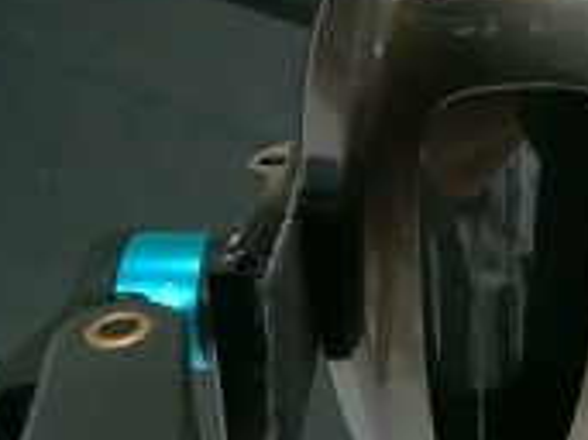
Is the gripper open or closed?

It can't be told for sure, because only part of the gripper is in view.

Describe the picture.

A close-up shows dark gripper parts with a shiny blue cylindrical piece and a brass-coloured ring, next to a large glossy dark brownish object with a rounded opening, against a dark grey-green surface.

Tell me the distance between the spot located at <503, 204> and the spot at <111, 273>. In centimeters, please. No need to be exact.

4 cm

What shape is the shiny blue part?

It looks like a short cylinder.

